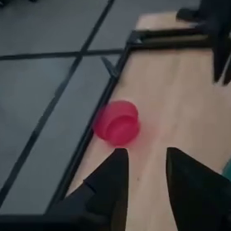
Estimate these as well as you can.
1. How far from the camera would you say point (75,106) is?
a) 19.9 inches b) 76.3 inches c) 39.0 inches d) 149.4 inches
b) 76.3 inches
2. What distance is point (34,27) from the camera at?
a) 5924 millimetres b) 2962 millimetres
b) 2962 millimetres
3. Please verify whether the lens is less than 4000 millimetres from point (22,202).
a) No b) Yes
b) Yes
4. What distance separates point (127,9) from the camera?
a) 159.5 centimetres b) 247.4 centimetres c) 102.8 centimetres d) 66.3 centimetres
b) 247.4 centimetres
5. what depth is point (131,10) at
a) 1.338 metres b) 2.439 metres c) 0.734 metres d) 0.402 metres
b) 2.439 metres
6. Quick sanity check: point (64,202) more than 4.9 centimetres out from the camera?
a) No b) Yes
b) Yes
